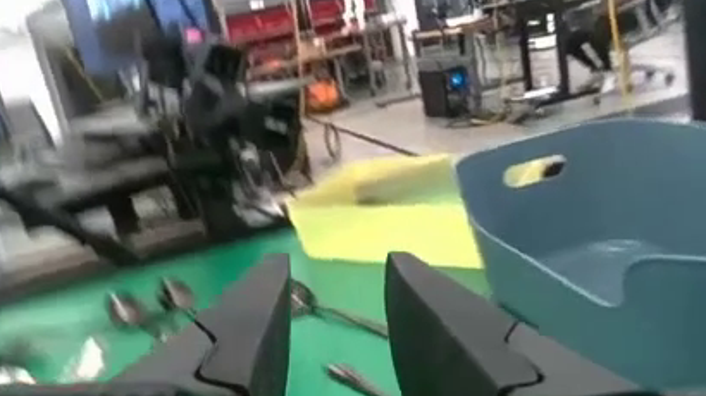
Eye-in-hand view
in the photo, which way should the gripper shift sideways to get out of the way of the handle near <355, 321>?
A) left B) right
A

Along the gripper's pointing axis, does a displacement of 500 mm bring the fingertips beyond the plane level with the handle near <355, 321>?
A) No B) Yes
B

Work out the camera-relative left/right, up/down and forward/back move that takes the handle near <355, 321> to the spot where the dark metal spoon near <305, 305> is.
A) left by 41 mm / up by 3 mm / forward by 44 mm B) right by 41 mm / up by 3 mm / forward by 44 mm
A

